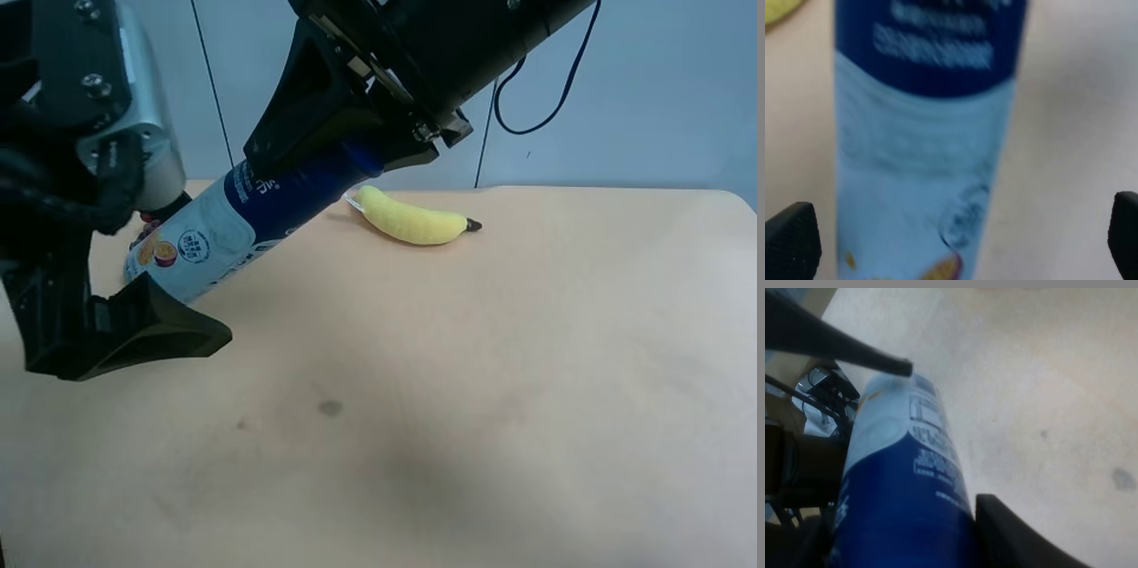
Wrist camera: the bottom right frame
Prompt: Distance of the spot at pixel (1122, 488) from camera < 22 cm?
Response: no

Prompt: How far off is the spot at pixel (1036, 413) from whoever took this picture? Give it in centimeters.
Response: roughly 44.2 cm

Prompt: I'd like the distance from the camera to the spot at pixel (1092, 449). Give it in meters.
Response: roughly 0.395 m

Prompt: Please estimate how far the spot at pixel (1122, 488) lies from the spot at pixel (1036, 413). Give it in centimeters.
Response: roughly 12.7 cm

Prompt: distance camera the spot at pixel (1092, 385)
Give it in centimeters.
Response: roughly 40.6 cm

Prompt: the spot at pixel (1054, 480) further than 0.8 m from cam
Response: no

